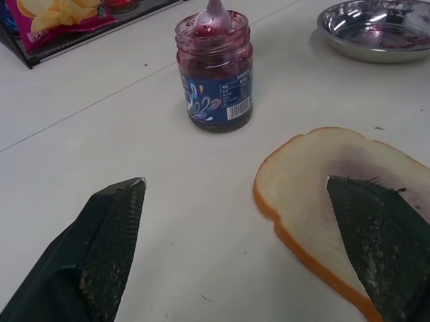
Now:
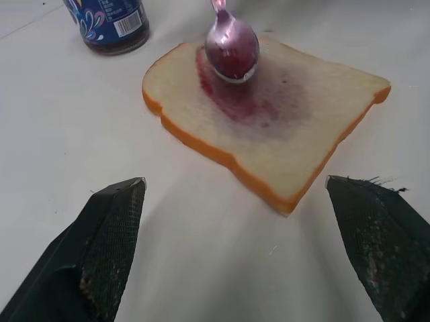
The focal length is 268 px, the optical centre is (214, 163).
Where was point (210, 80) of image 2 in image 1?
hidden
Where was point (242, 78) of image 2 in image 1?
hidden
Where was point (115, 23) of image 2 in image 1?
[228, 108]
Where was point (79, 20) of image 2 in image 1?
[194, 102]
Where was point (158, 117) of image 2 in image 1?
[271, 222]
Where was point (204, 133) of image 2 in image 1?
[333, 262]
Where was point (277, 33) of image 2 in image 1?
[391, 134]
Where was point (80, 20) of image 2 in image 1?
[195, 102]
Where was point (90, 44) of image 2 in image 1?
[195, 120]
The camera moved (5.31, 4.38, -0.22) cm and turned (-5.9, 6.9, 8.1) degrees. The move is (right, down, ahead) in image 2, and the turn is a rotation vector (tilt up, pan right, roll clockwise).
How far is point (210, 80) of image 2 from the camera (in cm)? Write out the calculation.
Same point in image 1: hidden, so can't triangulate
Depth by eye ≈ 16.7 cm
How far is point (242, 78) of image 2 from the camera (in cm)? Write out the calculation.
Same point in image 1: hidden, so can't triangulate
Depth by eye ≈ 14.7 cm
